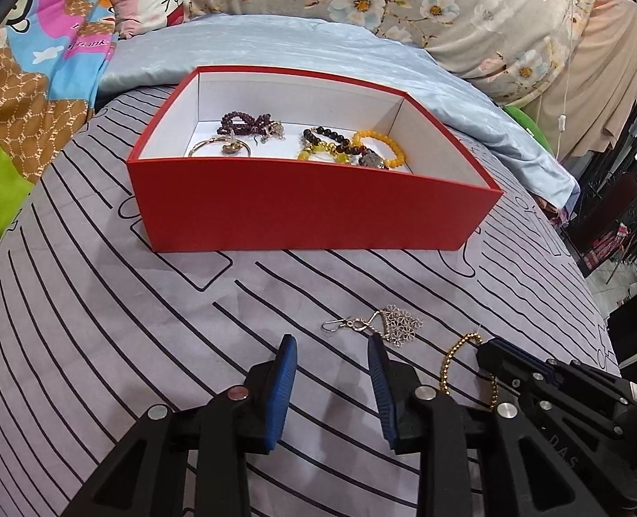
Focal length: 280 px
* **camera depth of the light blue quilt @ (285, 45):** 45.4 centimeters
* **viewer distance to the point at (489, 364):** 14.1 centimeters
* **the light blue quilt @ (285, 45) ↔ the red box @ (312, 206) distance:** 53.2 centimeters
